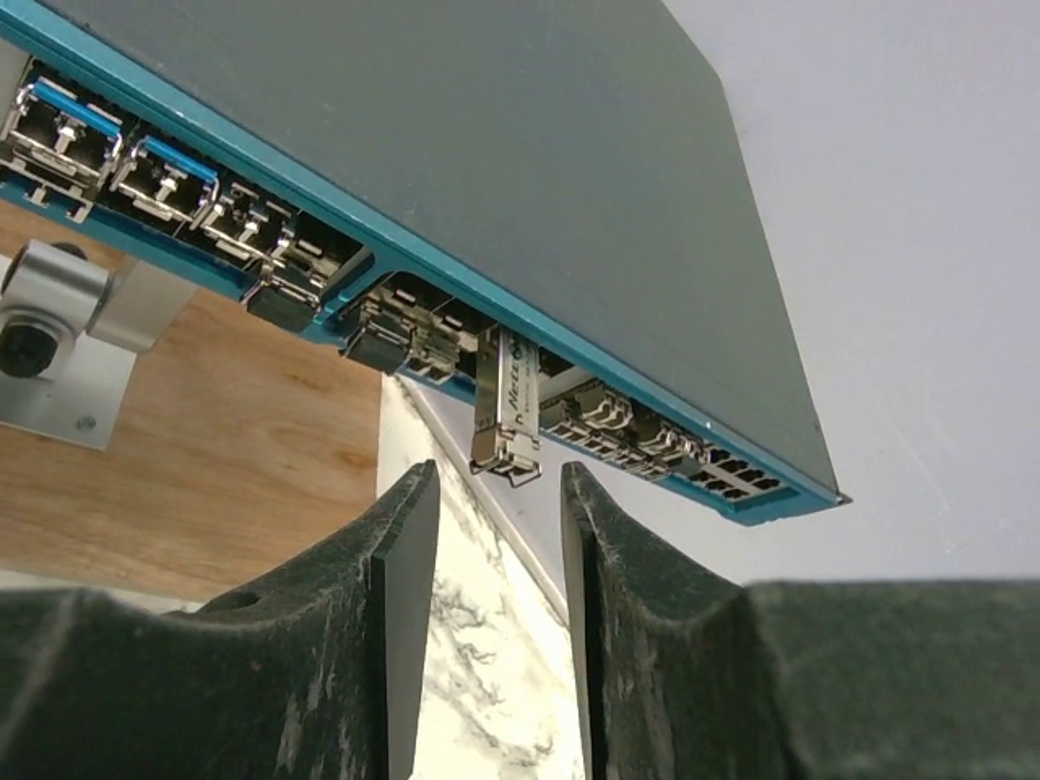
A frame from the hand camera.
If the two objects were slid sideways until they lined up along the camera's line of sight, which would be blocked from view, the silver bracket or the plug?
the silver bracket
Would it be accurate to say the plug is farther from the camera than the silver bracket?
no
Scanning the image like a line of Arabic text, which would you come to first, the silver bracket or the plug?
the plug
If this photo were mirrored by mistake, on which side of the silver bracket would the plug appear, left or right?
left
